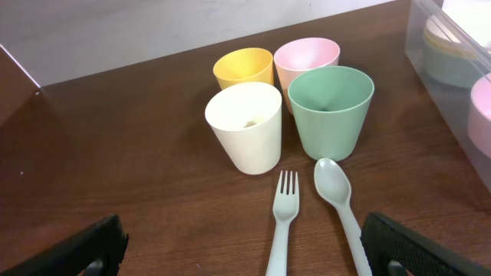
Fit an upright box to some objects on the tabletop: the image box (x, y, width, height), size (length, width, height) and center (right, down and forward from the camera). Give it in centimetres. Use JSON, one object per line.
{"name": "white cup", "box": [205, 82, 77, 93], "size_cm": [7.6, 7.3, 8.4], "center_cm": [0.8, -0.4, 27.6]}

